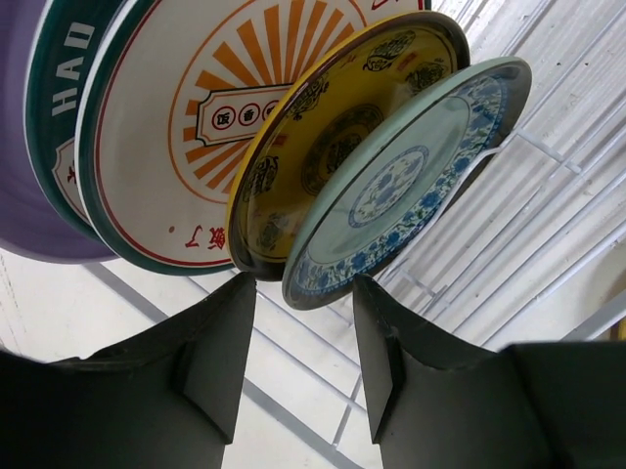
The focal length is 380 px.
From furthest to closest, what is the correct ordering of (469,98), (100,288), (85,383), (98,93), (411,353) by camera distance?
1. (100,288)
2. (469,98)
3. (98,93)
4. (411,353)
5. (85,383)

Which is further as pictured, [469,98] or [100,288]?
[100,288]

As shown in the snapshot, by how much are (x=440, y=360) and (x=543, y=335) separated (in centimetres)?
24.2

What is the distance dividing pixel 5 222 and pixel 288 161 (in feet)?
0.359

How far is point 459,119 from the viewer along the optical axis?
0.610 ft

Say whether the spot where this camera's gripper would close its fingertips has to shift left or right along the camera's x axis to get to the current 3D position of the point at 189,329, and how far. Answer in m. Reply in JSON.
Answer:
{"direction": "left", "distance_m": 0.024}

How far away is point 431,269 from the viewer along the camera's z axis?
273mm

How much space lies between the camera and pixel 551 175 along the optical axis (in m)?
0.226

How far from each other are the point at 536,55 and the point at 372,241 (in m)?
0.139

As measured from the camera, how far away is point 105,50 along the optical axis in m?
0.105

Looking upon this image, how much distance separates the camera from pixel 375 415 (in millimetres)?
95

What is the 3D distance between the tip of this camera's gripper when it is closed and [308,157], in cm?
6.1

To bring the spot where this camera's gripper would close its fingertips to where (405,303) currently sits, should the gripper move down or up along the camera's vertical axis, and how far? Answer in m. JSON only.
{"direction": "down", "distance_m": 0.032}

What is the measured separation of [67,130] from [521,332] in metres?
0.286

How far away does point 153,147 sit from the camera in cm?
14.5

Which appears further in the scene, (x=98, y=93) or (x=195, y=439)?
(x=98, y=93)

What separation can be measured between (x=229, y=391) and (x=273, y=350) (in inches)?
9.74

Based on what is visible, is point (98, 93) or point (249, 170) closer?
point (98, 93)

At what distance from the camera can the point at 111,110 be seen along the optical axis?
0.120 m

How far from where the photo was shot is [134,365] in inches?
2.41

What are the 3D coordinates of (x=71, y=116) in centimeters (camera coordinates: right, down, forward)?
(-8.0, -4.1, 12.5)

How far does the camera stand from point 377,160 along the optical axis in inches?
6.25

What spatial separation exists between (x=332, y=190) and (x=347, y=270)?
0.112 meters

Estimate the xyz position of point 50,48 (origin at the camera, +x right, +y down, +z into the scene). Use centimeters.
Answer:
(-7.5, -5.4, 10.7)

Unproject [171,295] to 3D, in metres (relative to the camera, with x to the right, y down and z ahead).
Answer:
(-0.140, 0.054, 0.372)

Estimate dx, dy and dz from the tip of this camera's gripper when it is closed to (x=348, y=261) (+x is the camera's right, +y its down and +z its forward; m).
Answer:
(0.026, -0.003, 0.080)

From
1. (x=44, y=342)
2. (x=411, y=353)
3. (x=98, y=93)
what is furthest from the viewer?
(x=44, y=342)
